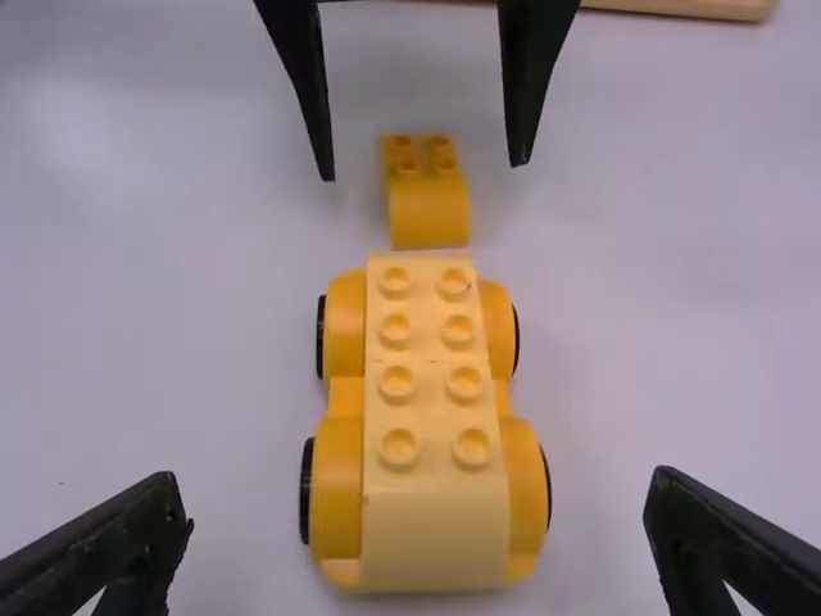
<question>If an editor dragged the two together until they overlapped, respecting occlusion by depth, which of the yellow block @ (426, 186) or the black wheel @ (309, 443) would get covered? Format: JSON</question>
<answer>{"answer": "the yellow block"}</answer>
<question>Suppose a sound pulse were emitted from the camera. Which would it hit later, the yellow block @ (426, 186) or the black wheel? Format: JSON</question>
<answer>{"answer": "the yellow block"}</answer>
